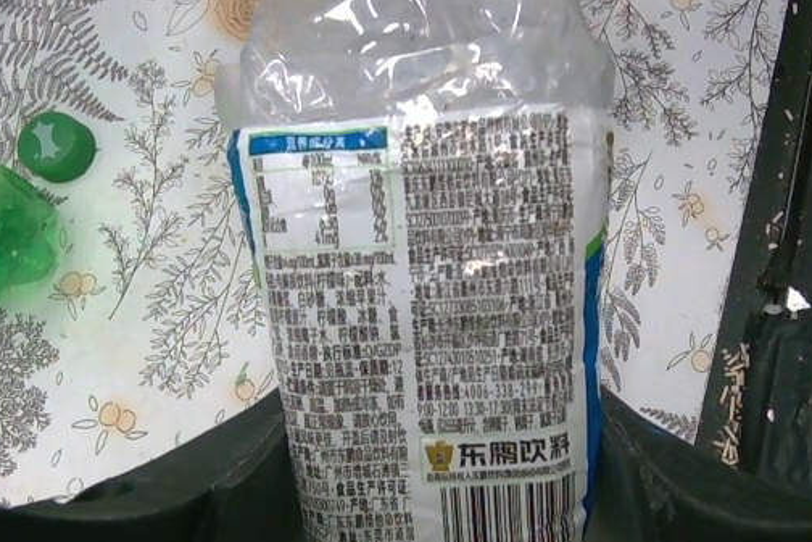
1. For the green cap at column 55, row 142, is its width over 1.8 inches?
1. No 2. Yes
1
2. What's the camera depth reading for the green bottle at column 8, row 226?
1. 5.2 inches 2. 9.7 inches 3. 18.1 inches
2
